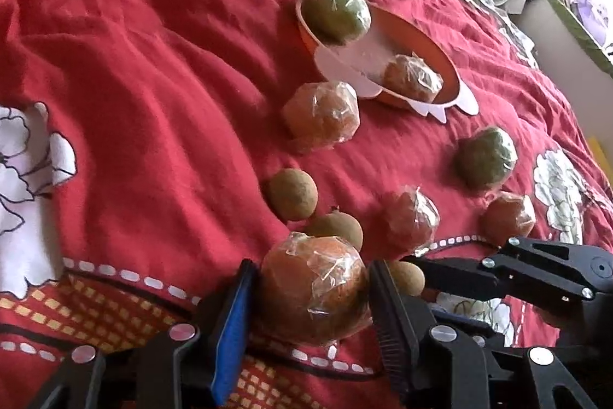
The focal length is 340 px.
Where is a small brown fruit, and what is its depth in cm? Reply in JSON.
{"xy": [291, 193], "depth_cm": 14.7}
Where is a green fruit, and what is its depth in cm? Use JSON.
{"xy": [337, 15], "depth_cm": 22.5}
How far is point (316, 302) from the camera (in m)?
0.098
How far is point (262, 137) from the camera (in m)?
0.166
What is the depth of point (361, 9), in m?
0.230
